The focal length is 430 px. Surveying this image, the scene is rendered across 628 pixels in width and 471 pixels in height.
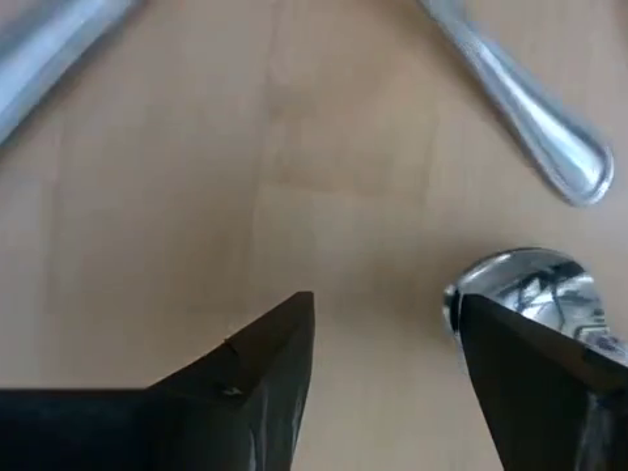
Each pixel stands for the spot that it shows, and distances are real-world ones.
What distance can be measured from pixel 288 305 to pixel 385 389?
0.153 ft

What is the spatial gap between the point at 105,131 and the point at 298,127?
0.158ft

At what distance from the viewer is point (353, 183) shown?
117 mm

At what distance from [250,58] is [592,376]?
0.334 ft

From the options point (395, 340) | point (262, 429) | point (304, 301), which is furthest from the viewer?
point (395, 340)

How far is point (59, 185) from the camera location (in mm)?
106

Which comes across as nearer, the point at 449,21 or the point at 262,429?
the point at 262,429

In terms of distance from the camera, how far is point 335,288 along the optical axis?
4.66 inches

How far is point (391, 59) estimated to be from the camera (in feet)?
0.383

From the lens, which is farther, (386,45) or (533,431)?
(386,45)

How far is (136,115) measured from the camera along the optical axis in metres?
0.108

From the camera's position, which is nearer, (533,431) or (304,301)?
(533,431)

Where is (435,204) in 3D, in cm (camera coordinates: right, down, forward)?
(3.5, -0.9, 12.1)

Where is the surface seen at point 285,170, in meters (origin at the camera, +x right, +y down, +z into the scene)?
(-0.007, -0.017, 0.114)

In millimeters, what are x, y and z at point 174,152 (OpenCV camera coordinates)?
(-35, -21, 110)

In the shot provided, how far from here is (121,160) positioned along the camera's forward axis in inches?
4.25

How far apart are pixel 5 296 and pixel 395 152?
106 mm

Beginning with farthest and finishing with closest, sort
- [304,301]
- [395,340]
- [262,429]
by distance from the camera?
[395,340] → [304,301] → [262,429]

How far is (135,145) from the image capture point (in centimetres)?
10.8

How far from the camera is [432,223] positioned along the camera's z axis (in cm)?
12.2

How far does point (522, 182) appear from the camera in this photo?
0.411ft

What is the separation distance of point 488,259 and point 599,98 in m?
0.063

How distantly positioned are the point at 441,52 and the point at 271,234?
7.0cm
